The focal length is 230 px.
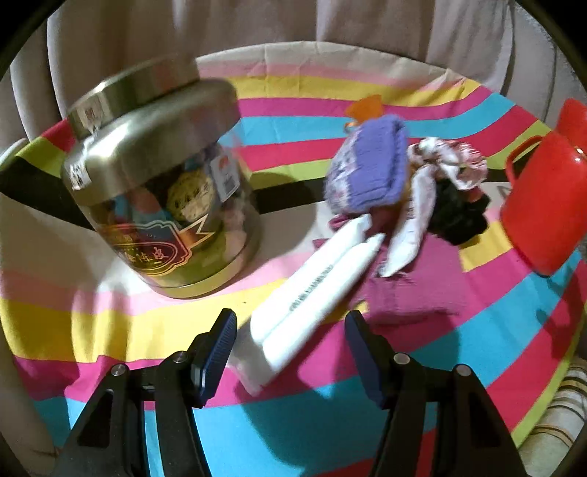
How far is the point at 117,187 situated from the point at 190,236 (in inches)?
2.16

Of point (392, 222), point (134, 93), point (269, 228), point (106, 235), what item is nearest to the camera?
point (134, 93)

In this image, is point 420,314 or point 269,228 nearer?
point 420,314

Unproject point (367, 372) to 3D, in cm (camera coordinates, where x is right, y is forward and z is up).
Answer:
(3.2, 8.0, -4.9)

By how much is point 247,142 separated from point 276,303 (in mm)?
284

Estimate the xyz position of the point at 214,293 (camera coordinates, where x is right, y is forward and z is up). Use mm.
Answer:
(-62, 179, -34)

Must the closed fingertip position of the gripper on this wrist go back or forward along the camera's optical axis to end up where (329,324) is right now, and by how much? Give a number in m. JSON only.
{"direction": "forward", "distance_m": 0.026}

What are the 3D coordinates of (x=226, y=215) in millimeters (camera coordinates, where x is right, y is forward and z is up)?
(-42, 145, 25)

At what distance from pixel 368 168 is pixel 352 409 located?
0.511 feet

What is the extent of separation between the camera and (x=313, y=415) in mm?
119

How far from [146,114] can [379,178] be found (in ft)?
0.426

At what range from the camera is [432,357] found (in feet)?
0.434

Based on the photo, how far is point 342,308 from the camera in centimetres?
16.0

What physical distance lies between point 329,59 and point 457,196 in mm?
351

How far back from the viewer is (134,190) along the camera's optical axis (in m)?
0.092

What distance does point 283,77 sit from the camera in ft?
1.043

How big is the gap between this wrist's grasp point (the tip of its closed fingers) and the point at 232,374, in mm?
65

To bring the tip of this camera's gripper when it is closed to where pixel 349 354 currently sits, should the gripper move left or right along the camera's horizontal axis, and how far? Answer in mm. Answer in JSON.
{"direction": "right", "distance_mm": 42}

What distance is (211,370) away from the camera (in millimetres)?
75

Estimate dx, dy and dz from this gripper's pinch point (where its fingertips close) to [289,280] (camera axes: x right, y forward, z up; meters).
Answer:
(0.000, 0.005, 0.018)

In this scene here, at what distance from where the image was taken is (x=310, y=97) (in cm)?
35.1

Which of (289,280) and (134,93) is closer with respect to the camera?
(134,93)

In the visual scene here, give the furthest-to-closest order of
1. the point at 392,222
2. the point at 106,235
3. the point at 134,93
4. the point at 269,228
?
the point at 269,228
the point at 392,222
the point at 106,235
the point at 134,93

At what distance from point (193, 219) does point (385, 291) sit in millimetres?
136

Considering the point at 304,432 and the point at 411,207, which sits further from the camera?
the point at 411,207

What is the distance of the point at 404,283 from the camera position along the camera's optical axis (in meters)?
0.160

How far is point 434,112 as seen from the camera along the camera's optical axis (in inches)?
15.00
